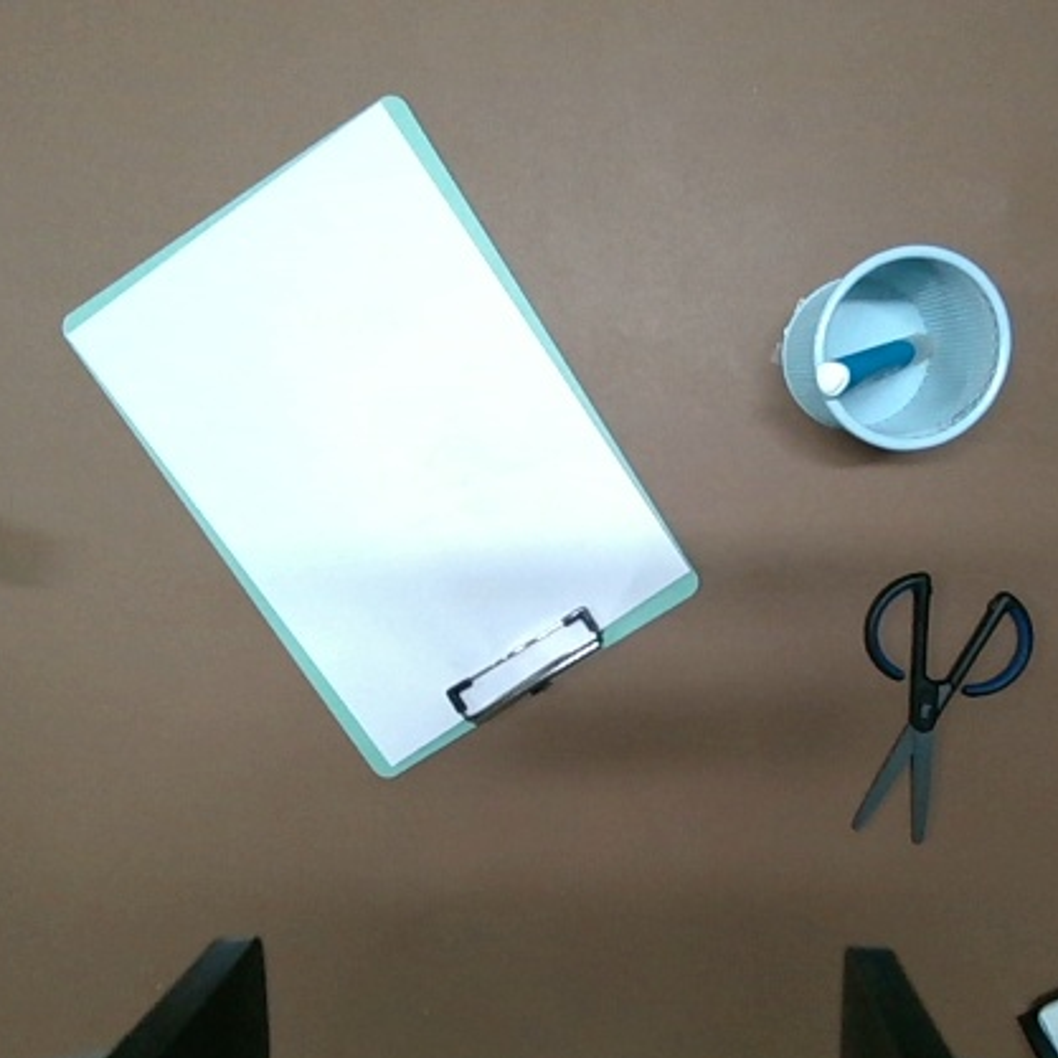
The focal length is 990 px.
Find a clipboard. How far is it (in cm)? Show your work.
Position in the image: (331, 366)
Endpoints: (227, 205), (531, 692)
Apparent size = √((531 − 227)² + (692 − 205)²) = 574 px
Actual size ≈ 30.7 cm
Depth = focal length × actual size ÷ apparent size = 990 × 30.7 ÷ 574 = 52.9 cm
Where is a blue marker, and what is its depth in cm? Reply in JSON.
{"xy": [838, 374], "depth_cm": 43.4}
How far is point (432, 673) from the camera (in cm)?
56.5
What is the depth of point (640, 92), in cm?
50.7
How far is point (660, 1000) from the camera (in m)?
0.610
